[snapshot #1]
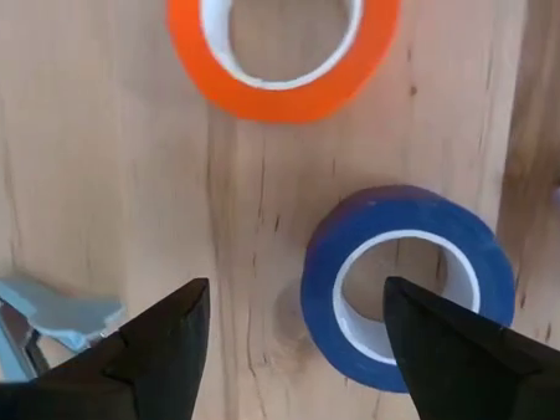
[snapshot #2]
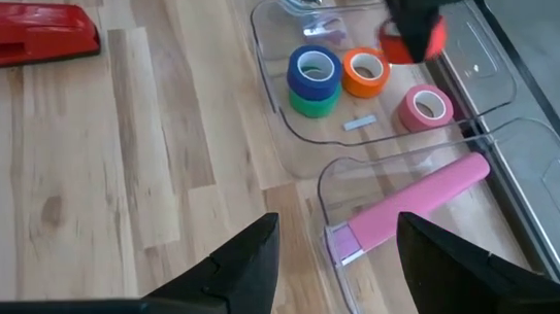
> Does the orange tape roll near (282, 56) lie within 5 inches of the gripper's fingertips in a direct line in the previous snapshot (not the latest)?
Yes.
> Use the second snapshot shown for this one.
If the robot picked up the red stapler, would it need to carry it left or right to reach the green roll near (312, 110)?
Right.
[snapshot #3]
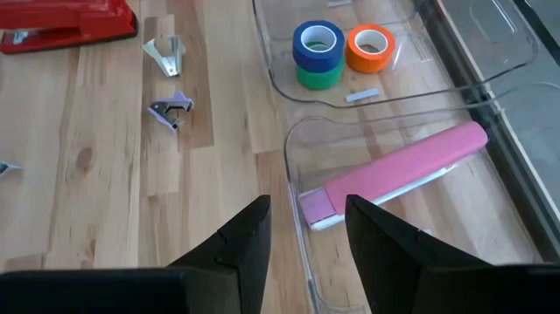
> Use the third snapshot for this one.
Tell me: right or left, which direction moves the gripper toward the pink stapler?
Right.
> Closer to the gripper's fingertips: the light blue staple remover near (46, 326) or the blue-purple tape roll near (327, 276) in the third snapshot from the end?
The blue-purple tape roll.
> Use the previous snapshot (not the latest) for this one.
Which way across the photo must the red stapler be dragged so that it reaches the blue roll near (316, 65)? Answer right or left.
Right.
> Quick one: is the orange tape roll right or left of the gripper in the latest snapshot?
Right.
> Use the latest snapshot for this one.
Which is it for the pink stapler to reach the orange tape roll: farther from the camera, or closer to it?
Farther.
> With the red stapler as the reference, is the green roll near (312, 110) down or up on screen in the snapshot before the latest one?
Down.
